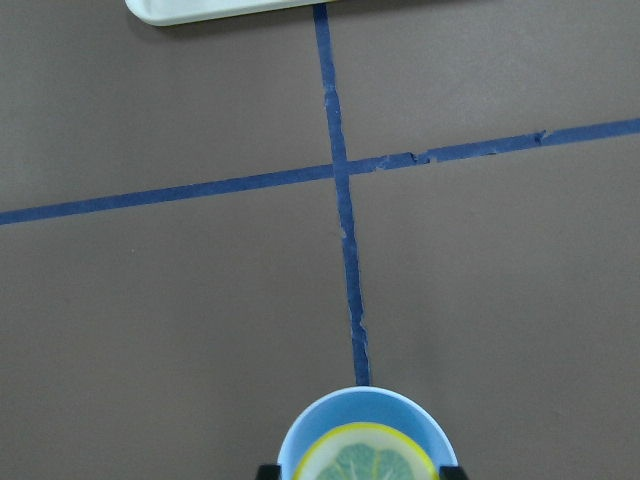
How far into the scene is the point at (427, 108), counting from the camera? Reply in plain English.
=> The point at (427, 108) sits about 0.312 meters away.
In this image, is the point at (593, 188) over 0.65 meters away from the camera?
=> no
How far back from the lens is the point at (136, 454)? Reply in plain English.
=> Close to 0.293 meters.
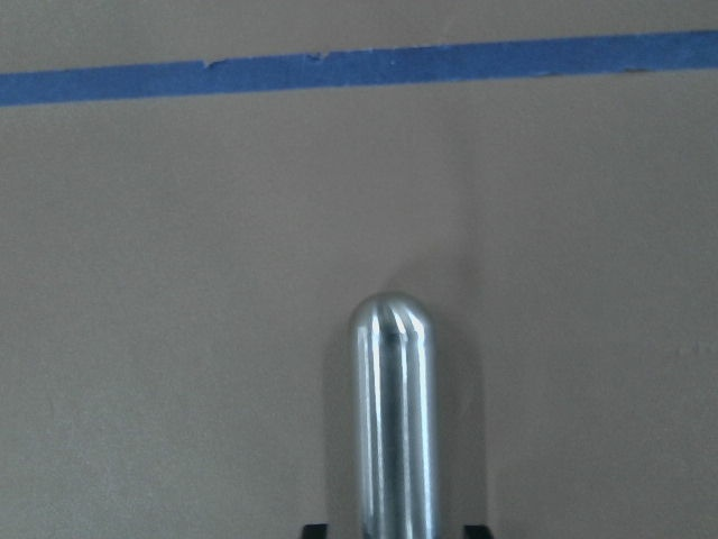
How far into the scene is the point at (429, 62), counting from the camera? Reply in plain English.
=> The point at (429, 62) sits about 0.148 meters away.
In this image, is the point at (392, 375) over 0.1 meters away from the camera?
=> yes
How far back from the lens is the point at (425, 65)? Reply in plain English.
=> Close to 0.148 meters.
